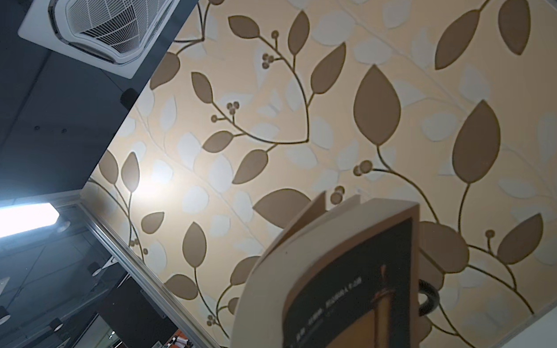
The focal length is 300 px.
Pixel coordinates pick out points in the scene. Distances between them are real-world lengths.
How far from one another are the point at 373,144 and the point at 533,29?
0.326 meters

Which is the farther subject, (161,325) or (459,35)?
(161,325)

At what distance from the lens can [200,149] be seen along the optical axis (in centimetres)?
75.4

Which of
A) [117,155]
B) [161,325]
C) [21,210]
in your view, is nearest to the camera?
[21,210]

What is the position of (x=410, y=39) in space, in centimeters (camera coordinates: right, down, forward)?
(26.0, -24.9, 66.0)

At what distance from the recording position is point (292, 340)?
0.113 metres

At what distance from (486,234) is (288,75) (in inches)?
20.76

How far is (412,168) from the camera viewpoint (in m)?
0.677

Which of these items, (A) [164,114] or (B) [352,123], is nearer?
(B) [352,123]

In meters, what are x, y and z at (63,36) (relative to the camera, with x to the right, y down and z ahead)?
(-1.217, -0.721, 1.620)

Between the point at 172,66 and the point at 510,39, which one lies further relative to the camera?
the point at 172,66

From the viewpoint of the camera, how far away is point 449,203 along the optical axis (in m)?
0.670

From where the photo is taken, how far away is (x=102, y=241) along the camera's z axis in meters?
0.803

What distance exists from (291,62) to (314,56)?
0.170 ft

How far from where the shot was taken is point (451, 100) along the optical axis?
25.84 inches

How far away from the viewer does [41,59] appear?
6.853 feet

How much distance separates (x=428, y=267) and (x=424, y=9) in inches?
19.69

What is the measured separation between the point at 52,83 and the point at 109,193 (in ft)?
7.122

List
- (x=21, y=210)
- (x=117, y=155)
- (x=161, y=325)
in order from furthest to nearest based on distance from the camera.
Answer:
1. (x=161, y=325)
2. (x=117, y=155)
3. (x=21, y=210)

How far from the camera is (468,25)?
0.642 meters

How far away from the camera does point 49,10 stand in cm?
144.6

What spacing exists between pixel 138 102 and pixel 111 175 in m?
0.212

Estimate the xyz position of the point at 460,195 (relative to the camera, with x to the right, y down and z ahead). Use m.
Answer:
(0.375, 0.047, 0.667)
